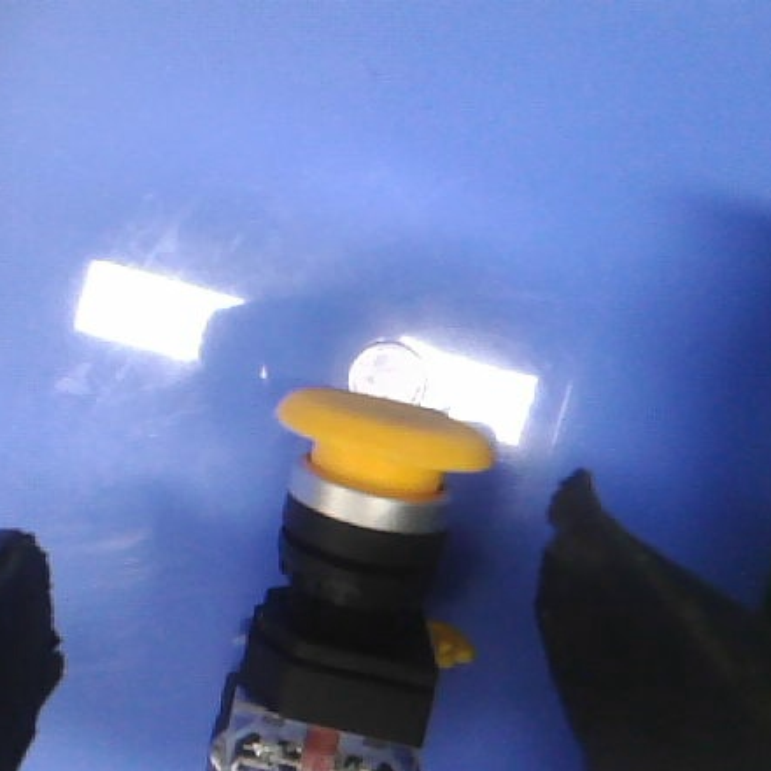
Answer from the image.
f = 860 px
Prompt: hand lined up w/ the yellow cap at <384, 447> to within 0.038 metres?
(1) No
(2) Yes
Response: (2)

Prompt: How far does the TCP still need to travel forward to reach the level of the yellow cap at <384, 447>?
(1) 0.03 metres
(2) 0.04 metres
Response: (1)

